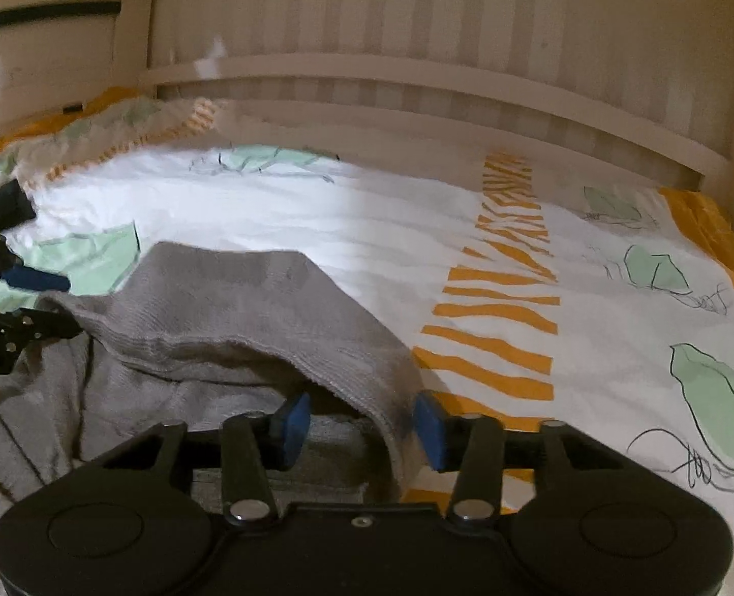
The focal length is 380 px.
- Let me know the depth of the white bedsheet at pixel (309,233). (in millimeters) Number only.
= 377
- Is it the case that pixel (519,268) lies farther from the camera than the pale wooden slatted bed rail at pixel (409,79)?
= Nope
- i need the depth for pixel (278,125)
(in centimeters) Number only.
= 85
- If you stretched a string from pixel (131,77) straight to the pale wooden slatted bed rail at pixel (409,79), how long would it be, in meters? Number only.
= 0.99
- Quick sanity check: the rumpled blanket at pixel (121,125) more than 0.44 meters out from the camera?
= Yep
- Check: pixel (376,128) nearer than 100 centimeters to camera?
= Yep
